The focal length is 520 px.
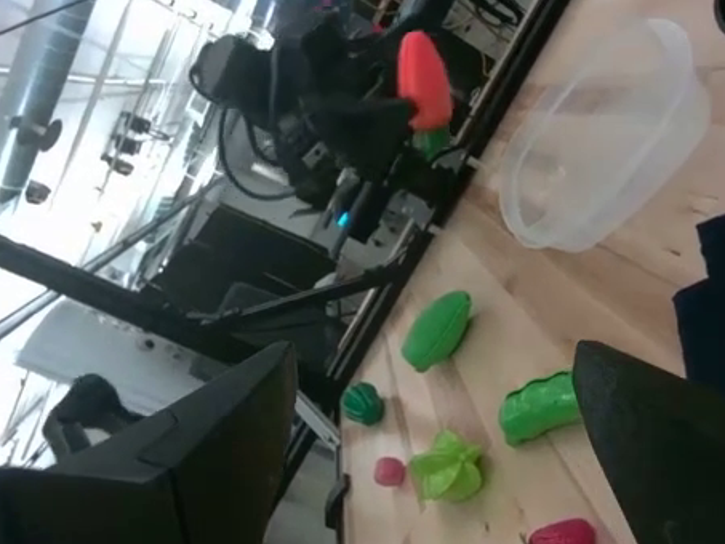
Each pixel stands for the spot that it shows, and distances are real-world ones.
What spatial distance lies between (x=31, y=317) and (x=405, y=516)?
13.648ft

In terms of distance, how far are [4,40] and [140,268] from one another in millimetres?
1751

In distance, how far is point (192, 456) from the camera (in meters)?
0.064

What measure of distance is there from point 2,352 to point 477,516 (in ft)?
14.098

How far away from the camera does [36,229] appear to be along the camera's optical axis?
3.976 meters

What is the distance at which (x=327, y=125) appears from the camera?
429mm

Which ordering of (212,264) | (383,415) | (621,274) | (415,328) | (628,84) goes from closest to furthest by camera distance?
(621,274) < (628,84) < (415,328) < (383,415) < (212,264)

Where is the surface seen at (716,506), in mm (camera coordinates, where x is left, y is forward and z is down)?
(-46, 65, 30)

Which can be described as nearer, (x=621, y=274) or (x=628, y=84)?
(x=621, y=274)

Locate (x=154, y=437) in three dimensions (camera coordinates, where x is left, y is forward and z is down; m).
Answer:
(0.026, 0.067, 0.021)

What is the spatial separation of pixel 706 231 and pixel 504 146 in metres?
0.425

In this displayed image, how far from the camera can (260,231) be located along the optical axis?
468.6cm

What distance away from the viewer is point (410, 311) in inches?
27.71

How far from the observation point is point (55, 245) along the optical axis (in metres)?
4.037

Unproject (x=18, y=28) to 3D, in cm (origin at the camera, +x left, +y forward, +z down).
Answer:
(219.8, 342.5, -156.2)

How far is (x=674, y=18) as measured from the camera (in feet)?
1.353

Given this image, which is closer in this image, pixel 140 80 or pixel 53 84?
pixel 53 84

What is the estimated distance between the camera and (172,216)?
4377mm

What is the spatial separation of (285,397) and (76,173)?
178.07 inches

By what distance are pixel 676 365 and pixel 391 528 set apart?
0.311 meters

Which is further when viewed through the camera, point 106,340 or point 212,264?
point 212,264

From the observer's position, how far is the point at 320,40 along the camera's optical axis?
441mm

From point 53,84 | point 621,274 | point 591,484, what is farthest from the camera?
point 53,84
